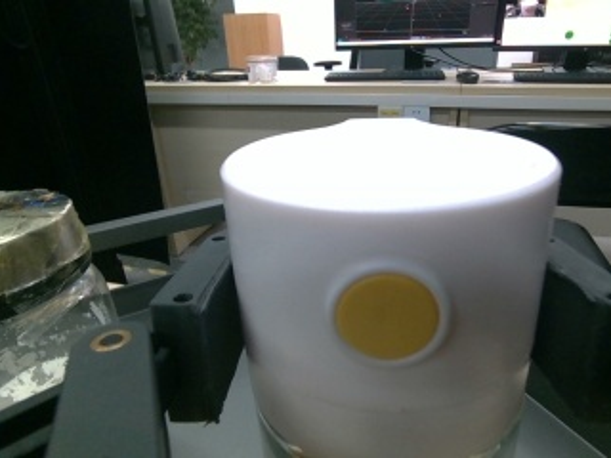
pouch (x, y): Not in frame.
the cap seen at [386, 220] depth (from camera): 0.05 meters.
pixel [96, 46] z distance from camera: 1.28 meters.
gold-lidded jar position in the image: [2, 249]
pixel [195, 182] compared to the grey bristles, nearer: No grey bristles visible.
